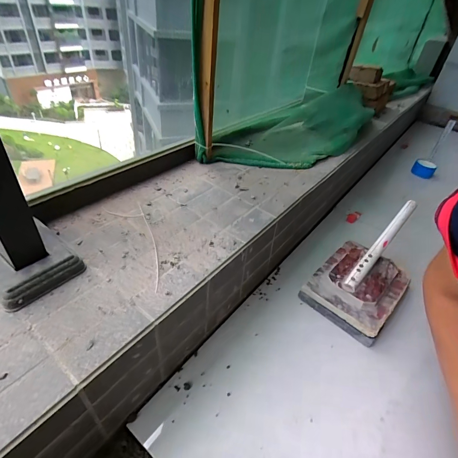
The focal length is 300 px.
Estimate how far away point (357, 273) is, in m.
0.611
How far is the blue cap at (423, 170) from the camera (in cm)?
116.3
